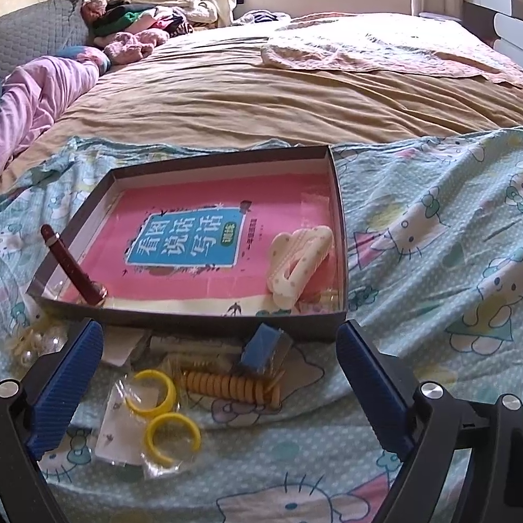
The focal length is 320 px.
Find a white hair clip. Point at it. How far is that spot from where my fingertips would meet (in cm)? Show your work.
Where the fingertips would meet: at (221, 326), depth ≈ 12.9 cm
White hair clip: at (298, 266), depth ≈ 24.6 cm
Ahead = object depth − fingertip depth = 24.6 − 12.9 = 11.7 cm
Right of the fingertips ≈ 6.2 cm
Down from the fingertips ≈ -1.5 cm
Total distance = √(ahead² + right² + down²) = √(11.7² + 6.2² + (-1.5)²) = 13.3 cm
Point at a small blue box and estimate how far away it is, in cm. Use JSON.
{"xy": [264, 346], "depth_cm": 19.6}
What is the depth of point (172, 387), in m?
0.205
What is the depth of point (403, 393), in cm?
6.9
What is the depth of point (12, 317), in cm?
31.4
